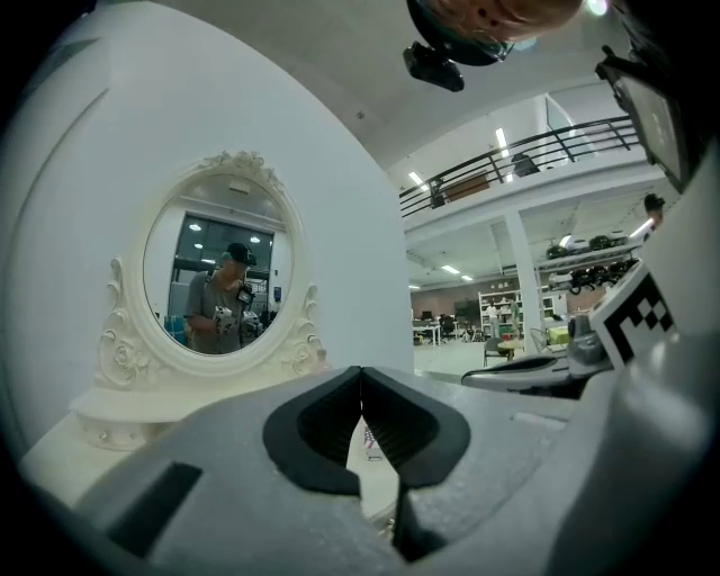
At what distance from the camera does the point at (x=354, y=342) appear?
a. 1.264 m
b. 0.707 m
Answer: b
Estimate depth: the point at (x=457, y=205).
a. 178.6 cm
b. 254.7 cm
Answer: b
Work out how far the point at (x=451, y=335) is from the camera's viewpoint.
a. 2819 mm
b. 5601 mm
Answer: b
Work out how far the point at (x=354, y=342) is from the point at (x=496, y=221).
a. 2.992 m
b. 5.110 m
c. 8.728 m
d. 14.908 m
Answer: a
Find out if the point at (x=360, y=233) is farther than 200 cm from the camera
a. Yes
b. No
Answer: b
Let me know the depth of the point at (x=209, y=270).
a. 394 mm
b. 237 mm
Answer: a
